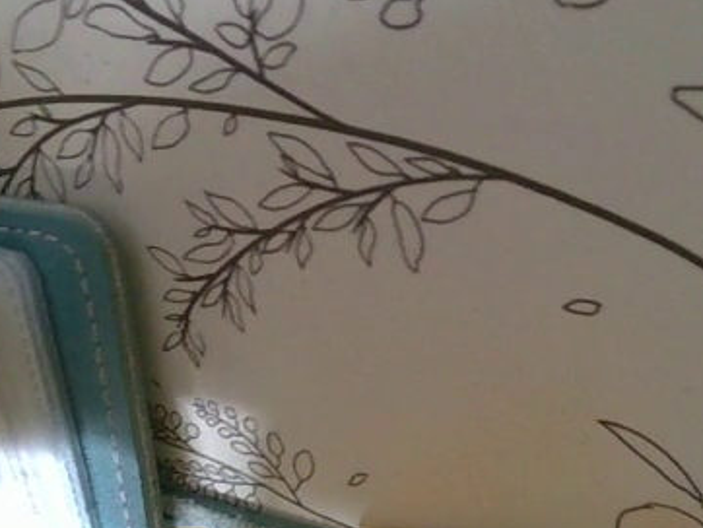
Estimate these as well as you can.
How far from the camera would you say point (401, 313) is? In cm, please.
About 7.5 centimeters

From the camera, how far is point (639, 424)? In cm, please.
About 7.1 centimeters

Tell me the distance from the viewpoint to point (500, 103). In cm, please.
About 6.3 centimeters

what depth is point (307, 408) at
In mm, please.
About 85 millimeters

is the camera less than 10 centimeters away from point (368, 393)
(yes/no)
Yes

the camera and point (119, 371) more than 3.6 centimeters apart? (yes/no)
Yes

